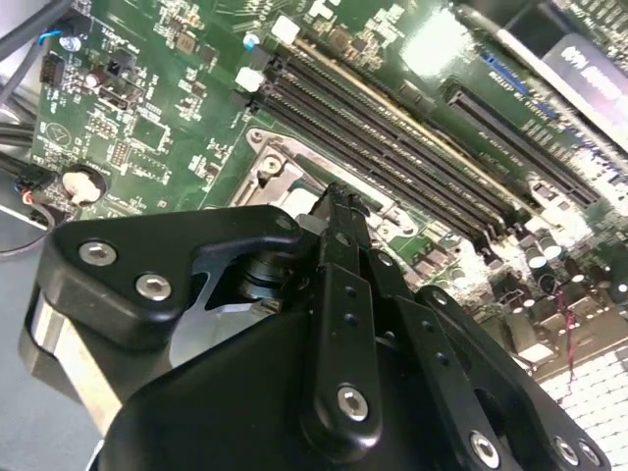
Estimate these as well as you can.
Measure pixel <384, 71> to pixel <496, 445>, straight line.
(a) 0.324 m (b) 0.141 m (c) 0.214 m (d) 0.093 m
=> (b) 0.141 m
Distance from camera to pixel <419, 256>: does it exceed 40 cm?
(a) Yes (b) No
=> (b) No
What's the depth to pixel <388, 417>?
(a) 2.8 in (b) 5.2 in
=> (a) 2.8 in
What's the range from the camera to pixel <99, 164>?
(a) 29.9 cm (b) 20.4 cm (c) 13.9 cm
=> (b) 20.4 cm
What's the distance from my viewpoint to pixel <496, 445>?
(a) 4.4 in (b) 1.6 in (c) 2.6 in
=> (c) 2.6 in
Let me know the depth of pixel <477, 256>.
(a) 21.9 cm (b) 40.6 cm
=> (a) 21.9 cm
